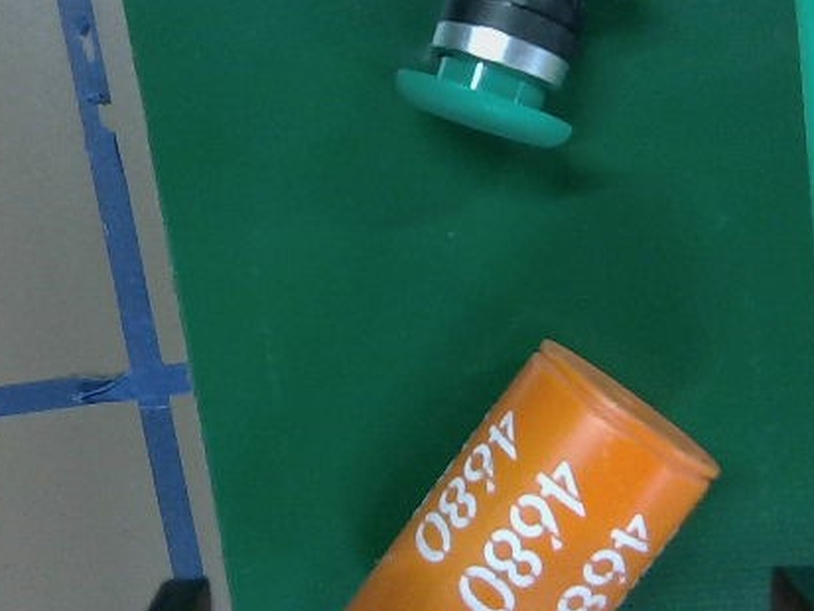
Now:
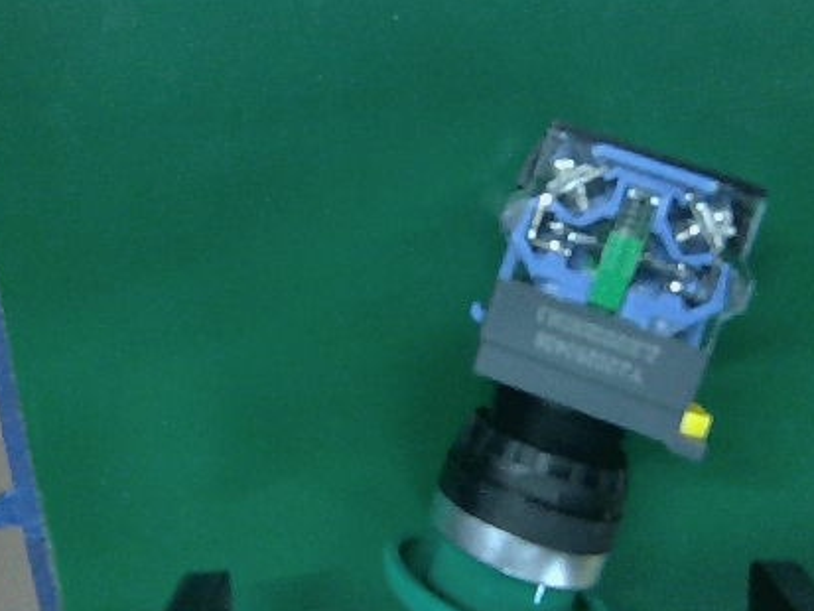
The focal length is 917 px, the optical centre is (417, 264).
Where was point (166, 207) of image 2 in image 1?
[282, 132]
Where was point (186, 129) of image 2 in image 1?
[297, 73]
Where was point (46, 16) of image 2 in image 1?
out of view
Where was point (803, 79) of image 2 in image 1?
[757, 37]
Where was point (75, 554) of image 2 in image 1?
[212, 391]
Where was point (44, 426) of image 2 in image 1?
[190, 295]
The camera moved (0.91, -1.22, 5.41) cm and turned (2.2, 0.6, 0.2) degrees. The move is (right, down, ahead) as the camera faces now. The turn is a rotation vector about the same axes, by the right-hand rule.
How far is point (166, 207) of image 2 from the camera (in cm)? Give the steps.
Same point in image 1: (282, 132)
Lens distortion: small
Without the rotation = (282, 132) rotated by (-2.2, -0.6, -0.2) degrees = (272, 168)
Parallax in x = 272 - 166 = 106 px
Pixels from centre = 272 - 417 = -145 px
Depth = (focal length · move right - pixels from centre · move ahead) / parallax = (917 · 0.91 - (-145) · 5.41) / 106 = (834.47 - (-784.45)) / 106 = 1618.92 / 106 = 15.3 cm
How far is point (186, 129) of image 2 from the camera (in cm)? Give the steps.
Same point in image 1: (297, 73)
Lens distortion: small
Without the rotation = (297, 73) rotated by (-2.2, -0.6, -0.2) degrees = (288, 110)
Parallax in x = 288 - 186 = 102 px
Pixels from centre = 288 - 417 = -129 px
Depth = (focal length · move right - pixels from centre · move ahead) / parallax = (917 · 0.91 - (-129) · 5.41) / 102 = (834.47 - (-697.89)) / 102 = 1532.36 / 102 = 15.0 cm
